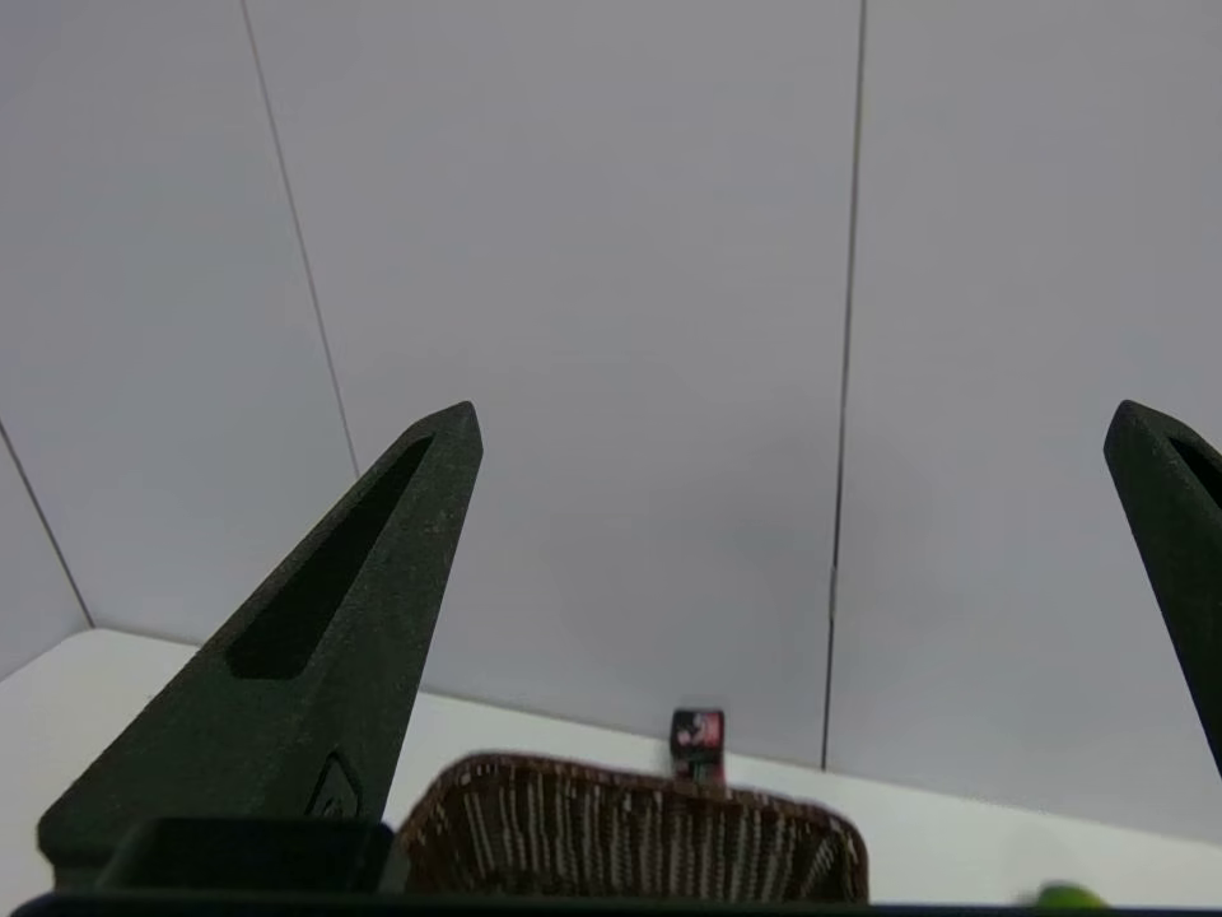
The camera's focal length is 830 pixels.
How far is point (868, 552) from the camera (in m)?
0.573
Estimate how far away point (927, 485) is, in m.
0.541
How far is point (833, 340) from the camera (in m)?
0.510
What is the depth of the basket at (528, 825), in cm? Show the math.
Actual size ~ 29.4 cm
Edges: (407, 821), (860, 835)
Size in pixels = sqrt((860 - 407)**2 + (835 - 821)**2) = 453 px
Distance = focal length * actual size / size in pixels = 830 * 29.4 / 453 = 53.9 cm
